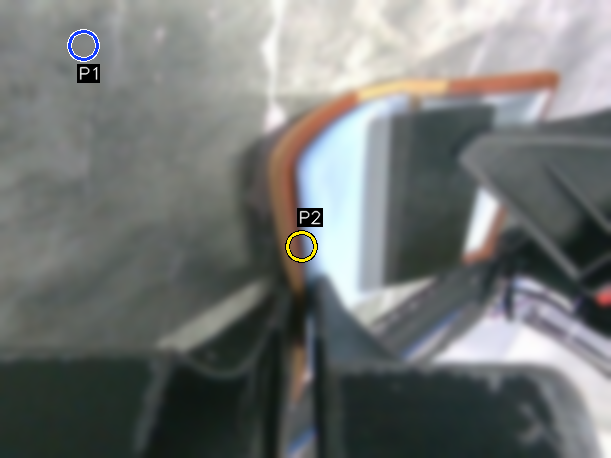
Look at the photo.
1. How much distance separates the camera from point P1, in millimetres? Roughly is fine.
82 mm.
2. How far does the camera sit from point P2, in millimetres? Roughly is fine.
138 mm.
